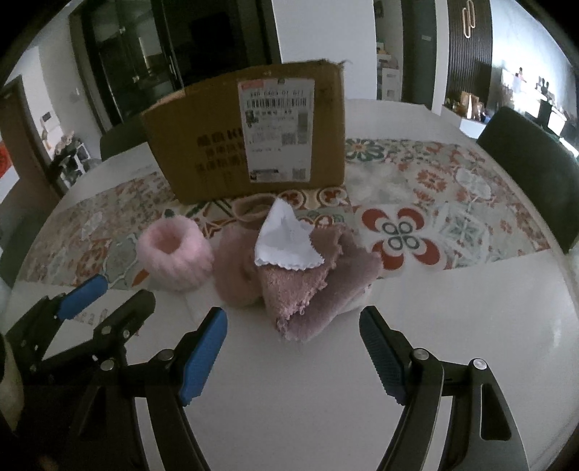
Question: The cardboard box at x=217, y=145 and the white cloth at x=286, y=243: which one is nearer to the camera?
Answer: the white cloth

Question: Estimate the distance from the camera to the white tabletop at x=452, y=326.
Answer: 15.0 cm

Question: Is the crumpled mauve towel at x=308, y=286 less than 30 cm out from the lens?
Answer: yes

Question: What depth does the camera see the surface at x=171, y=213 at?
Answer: 29.2 cm

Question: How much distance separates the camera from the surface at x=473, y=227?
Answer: 21.1 cm

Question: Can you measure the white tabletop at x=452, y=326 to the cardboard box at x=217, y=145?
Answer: 30.0 cm

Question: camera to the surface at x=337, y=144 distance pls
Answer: 22.5 cm

